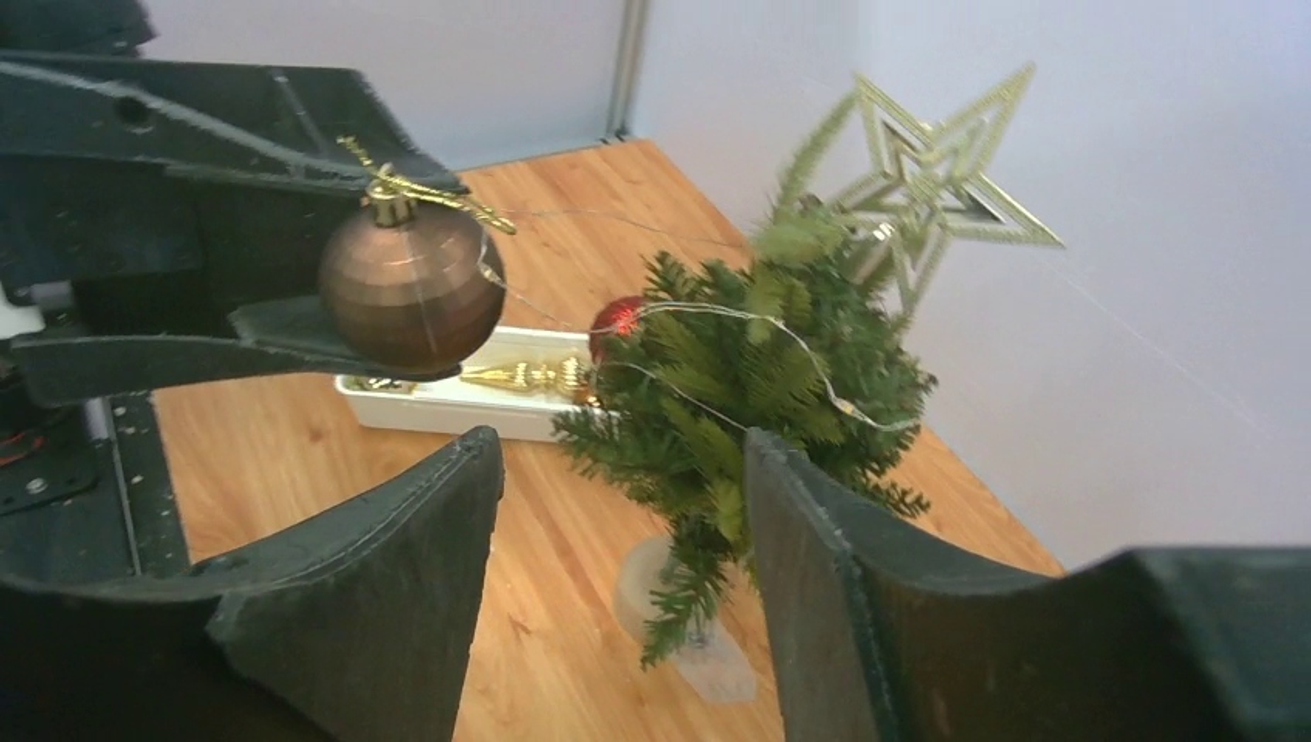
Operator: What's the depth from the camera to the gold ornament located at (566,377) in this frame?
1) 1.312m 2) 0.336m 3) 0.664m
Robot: 3) 0.664m
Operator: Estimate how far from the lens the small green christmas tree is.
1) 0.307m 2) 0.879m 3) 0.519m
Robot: 1) 0.307m
